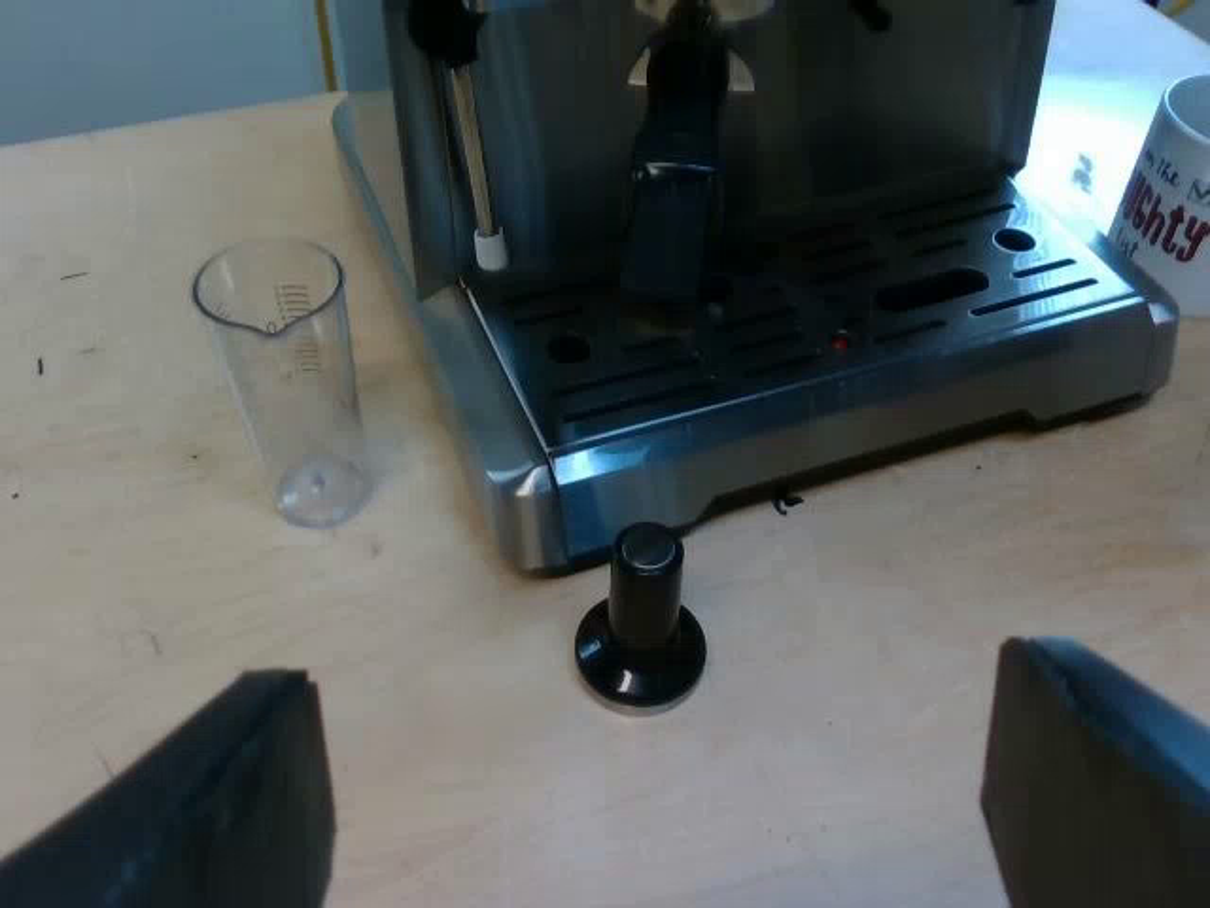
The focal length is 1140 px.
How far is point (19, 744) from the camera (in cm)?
40.8
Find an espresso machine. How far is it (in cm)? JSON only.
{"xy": [804, 241], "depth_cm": 53.3}
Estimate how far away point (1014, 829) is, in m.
0.114
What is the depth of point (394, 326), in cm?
56.7
